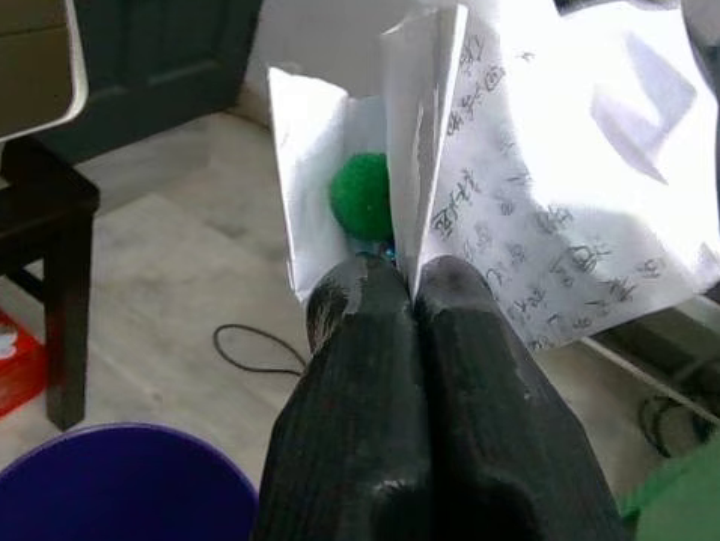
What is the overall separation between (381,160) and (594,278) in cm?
4.6

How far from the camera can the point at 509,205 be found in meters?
0.114

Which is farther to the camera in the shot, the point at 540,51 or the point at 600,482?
the point at 540,51

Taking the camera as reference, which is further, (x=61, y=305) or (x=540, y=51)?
(x=61, y=305)

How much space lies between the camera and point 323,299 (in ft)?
0.300

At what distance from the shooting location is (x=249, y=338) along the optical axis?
1163 millimetres

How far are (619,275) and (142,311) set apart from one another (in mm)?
1115

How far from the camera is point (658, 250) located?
0.111 meters

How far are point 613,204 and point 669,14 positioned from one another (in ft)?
0.161

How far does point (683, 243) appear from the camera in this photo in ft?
0.372

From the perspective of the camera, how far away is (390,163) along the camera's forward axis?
113mm

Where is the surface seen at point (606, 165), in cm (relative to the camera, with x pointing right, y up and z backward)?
(4.5, 2.0, -11.4)

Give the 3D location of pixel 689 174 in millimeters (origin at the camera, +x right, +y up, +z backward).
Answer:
(65, 19, -123)

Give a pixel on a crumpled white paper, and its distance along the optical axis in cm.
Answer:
(546, 187), 11.2 cm

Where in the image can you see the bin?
(86, 526)

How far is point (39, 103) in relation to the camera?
54.6 cm

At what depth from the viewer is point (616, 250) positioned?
11.3 centimetres

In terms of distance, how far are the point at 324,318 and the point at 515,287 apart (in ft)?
0.168

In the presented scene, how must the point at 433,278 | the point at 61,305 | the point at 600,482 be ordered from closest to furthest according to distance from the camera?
the point at 600,482, the point at 433,278, the point at 61,305
